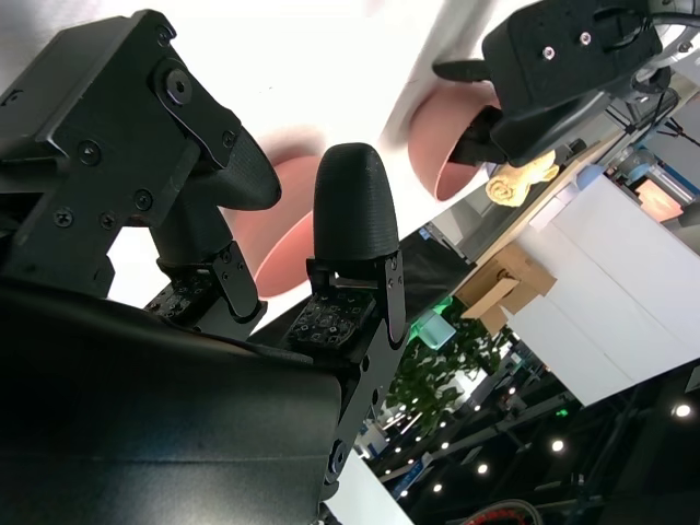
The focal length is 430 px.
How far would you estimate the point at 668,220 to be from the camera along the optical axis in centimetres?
213.9

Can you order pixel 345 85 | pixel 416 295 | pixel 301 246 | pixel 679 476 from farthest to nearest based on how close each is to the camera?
pixel 679 476 → pixel 416 295 → pixel 301 246 → pixel 345 85

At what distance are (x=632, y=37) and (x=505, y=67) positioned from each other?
0.225 feet

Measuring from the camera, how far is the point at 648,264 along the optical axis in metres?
1.793

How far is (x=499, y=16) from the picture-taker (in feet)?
1.258

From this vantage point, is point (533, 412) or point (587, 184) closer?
point (587, 184)

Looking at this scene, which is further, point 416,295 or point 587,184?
point 587,184

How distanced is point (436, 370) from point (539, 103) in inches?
143.29

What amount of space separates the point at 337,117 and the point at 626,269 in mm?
1931

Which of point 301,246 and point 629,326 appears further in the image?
point 629,326

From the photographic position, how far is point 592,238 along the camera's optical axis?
6.221 ft

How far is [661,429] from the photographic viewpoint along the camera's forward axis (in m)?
3.270

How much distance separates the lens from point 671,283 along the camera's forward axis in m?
1.763

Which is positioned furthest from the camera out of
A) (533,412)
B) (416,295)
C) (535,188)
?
(533,412)

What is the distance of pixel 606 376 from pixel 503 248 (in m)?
0.786

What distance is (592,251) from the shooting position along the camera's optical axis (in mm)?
1911

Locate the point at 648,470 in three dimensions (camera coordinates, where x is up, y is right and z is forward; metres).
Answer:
(-1.485, 2.134, 3.083)

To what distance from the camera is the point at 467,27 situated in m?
0.358

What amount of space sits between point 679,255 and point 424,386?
2.423m

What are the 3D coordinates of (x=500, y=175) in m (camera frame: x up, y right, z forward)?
(0.144, 0.236, 0.689)

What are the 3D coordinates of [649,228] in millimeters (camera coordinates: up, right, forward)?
(156, 1219, 1758)

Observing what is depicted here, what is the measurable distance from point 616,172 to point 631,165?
81mm

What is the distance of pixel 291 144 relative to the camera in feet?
1.056
